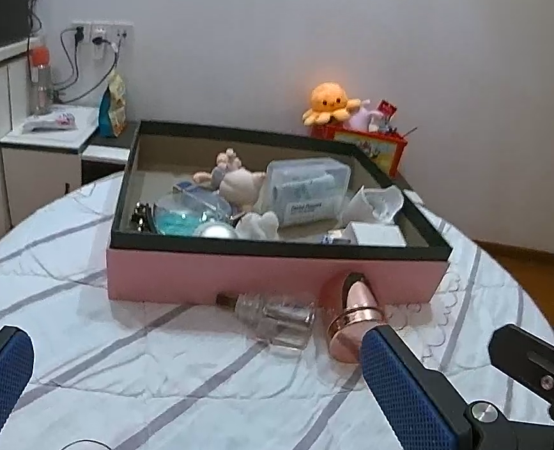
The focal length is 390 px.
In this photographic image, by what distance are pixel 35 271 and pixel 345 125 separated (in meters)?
1.244

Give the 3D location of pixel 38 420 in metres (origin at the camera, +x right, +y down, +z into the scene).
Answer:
(-0.124, 0.110, 0.166)

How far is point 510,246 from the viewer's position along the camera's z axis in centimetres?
204.8

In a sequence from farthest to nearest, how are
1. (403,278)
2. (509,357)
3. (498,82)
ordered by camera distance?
(498,82), (403,278), (509,357)

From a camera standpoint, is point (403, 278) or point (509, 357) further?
point (403, 278)

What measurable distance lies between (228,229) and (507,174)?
196.8 cm

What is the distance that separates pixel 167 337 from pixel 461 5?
1.710 metres

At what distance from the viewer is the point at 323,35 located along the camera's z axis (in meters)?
1.368

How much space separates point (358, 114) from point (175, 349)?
127.1 cm

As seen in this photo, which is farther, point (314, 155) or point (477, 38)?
point (477, 38)

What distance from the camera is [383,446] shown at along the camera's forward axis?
21.1 centimetres

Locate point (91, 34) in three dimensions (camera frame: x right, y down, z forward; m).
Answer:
(-0.665, -0.722, 1.231)

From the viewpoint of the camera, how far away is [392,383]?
94 millimetres

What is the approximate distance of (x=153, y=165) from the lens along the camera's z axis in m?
0.444

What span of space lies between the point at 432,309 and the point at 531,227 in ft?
7.126

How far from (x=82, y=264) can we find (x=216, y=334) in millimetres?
123

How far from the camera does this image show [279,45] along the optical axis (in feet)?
4.500

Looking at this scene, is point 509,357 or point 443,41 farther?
point 443,41

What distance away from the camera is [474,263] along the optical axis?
0.424 m

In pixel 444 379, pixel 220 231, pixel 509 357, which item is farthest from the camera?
pixel 220 231

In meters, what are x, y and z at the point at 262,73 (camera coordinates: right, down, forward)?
(-0.038, -0.571, 1.421)

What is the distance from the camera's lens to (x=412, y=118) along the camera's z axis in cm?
158.4

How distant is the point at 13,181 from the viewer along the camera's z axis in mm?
1117
